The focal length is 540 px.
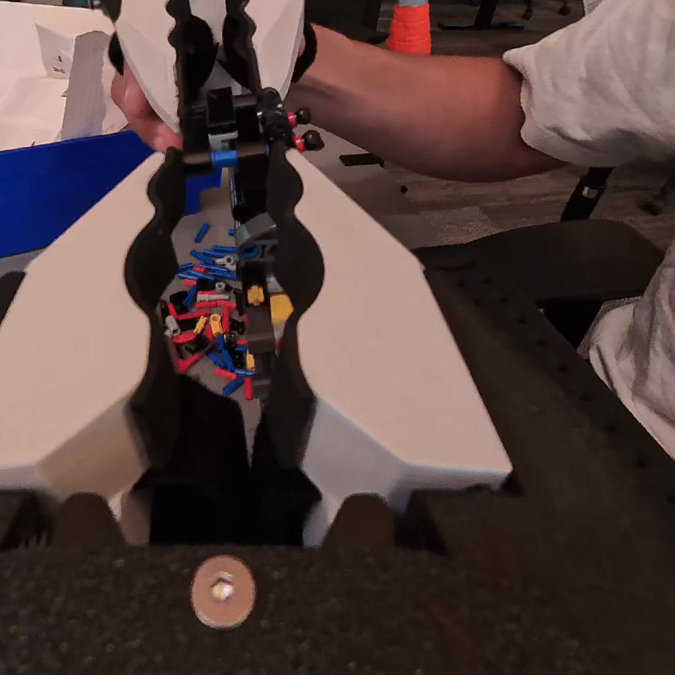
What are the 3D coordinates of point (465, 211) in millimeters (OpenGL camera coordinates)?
(408, 451, -1870)

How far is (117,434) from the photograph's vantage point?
0.068 metres

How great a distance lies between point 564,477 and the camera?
2.96 inches

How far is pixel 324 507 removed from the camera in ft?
1.054

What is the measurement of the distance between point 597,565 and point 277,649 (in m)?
0.035

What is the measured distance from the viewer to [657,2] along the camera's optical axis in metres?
0.353

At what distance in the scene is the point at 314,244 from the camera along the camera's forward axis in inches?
3.96

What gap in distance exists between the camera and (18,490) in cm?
6.2

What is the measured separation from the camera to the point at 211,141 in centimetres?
13.7

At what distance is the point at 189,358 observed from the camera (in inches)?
14.23

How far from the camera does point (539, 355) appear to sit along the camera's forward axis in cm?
40.9

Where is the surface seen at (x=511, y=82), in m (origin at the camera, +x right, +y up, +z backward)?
(0.135, 0.207, -0.426)

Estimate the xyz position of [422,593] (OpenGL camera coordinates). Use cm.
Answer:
(0.7, -2.2, -5.9)

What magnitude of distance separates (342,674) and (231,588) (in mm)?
12
